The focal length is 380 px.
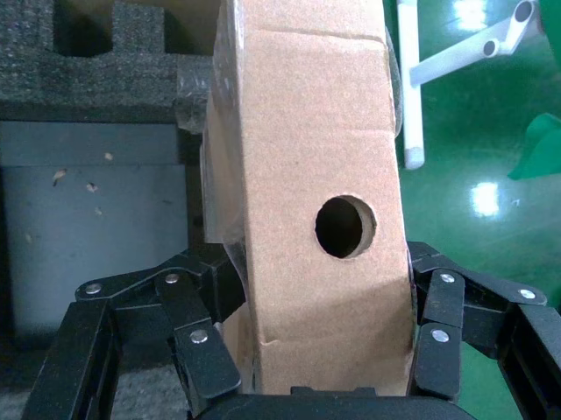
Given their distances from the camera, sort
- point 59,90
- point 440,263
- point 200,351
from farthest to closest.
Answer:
point 59,90
point 440,263
point 200,351

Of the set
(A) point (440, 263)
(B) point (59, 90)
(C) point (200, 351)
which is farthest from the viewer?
(B) point (59, 90)

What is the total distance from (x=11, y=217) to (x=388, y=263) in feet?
1.174

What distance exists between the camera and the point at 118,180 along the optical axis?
369 mm

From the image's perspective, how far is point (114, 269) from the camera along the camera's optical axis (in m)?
0.377

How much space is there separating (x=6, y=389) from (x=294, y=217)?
314 mm

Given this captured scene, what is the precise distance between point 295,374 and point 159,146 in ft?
1.023

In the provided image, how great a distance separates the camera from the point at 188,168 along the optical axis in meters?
0.383

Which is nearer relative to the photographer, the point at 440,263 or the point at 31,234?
the point at 440,263

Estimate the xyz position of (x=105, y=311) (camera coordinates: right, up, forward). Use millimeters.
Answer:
(-45, -26, 99)

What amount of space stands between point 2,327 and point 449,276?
1.331ft

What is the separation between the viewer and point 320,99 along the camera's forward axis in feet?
0.375

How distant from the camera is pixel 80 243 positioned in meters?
0.366

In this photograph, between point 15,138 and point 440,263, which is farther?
point 15,138

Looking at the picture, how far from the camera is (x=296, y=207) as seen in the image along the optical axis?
0.109 metres

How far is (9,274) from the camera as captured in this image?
35.1 centimetres

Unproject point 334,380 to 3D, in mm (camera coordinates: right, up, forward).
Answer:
(15, -49, 108)

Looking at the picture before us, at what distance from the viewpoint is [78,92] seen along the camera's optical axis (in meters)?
0.303

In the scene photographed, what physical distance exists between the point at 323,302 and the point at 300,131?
0.164 ft

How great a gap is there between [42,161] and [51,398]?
32.8 cm

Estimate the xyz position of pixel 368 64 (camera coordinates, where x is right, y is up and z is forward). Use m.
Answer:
(0.028, 0.046, 0.119)

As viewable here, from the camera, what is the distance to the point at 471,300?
0.113m
